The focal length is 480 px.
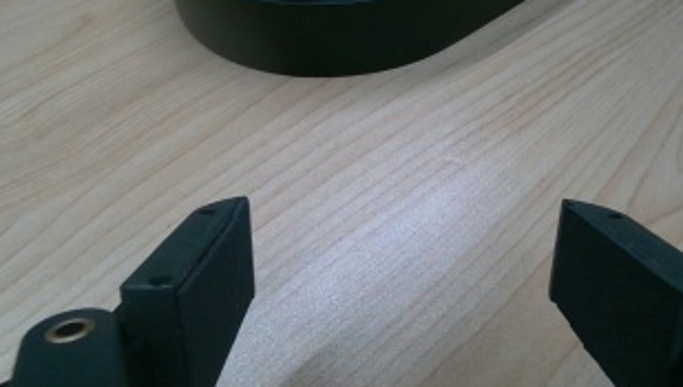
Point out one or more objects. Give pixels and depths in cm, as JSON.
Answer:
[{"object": "dark oval tray", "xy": [354, 32], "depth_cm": 17.0}, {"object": "wooden table", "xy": [56, 138], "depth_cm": 17.6}]

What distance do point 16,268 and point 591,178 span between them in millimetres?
178

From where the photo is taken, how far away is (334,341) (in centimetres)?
12.4

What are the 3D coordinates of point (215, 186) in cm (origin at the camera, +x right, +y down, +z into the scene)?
(-4.1, -0.2, 15.8)

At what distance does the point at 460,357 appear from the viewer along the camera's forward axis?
119mm

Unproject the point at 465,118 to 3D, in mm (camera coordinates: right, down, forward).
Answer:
(44, -26, 168)

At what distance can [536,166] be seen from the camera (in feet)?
0.503

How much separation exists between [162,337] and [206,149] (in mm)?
109

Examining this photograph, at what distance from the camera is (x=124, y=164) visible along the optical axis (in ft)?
0.545

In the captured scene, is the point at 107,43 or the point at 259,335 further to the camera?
the point at 107,43

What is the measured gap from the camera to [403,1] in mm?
166

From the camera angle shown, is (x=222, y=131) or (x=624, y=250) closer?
(x=624, y=250)

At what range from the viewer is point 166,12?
0.219 m

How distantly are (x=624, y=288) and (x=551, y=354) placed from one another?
0.167 feet

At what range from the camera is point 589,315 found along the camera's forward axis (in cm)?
8.4

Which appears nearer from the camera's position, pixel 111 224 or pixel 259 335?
pixel 259 335

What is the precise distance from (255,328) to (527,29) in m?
0.158

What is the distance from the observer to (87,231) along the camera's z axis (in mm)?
151
